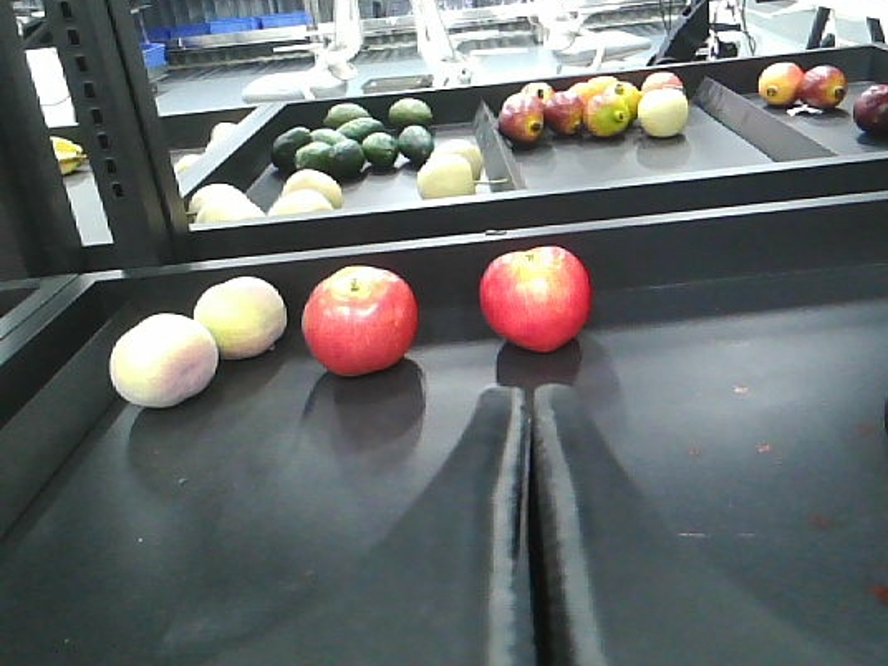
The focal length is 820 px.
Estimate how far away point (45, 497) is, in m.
0.602
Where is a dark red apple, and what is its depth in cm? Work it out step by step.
Position in the image: (882, 103)
Edge pixels: (879, 85), (879, 135)
Apparent size = 135 − 85 = 50 px
True size ≈ 7.4 cm
Depth = focal length × true size ÷ apparent size = 820 × 7.4 ÷ 50 = 121.4 cm
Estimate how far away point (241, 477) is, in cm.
60.5
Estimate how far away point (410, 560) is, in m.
0.074
